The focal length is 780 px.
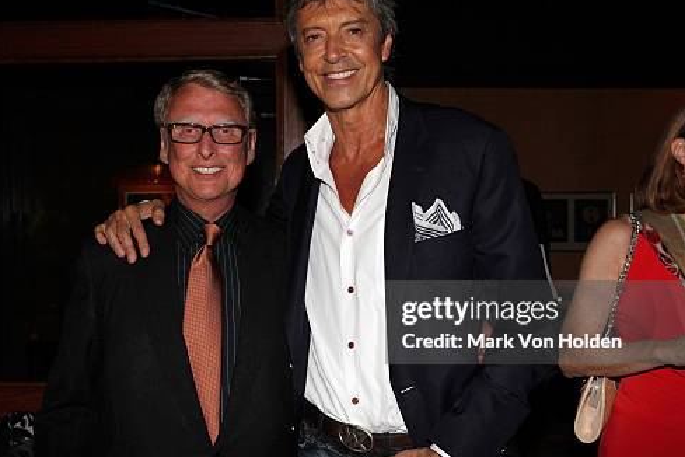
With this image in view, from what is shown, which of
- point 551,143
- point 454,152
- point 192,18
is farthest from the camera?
point 551,143

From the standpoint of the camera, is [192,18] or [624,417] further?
[192,18]

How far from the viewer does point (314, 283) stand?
1.94 metres

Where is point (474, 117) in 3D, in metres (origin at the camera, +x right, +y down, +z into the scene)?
(0.31, -0.27, 1.87)

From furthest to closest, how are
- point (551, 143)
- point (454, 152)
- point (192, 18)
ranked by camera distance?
point (551, 143) → point (192, 18) → point (454, 152)

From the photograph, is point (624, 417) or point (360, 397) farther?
point (624, 417)

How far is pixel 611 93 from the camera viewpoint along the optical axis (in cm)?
724

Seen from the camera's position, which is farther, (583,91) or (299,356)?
(583,91)

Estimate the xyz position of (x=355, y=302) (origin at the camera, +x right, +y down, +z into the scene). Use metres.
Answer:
(0.03, 0.17, 1.84)

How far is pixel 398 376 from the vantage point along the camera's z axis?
5.80 ft

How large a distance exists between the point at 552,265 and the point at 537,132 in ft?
4.02

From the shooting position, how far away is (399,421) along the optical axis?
72.0 inches

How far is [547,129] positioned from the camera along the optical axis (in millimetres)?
7210

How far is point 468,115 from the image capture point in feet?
6.14

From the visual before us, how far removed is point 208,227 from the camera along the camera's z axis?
1968 mm

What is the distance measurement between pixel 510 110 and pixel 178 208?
5.66 meters

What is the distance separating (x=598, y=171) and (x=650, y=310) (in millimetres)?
5334

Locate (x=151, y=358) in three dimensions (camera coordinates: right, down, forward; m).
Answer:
(-0.45, 0.31, 1.83)

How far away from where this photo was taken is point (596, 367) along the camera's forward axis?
213 cm

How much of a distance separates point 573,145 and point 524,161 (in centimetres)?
48

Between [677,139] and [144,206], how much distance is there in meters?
1.49

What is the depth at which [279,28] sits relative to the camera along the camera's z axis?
2751mm

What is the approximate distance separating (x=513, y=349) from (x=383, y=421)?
35 cm
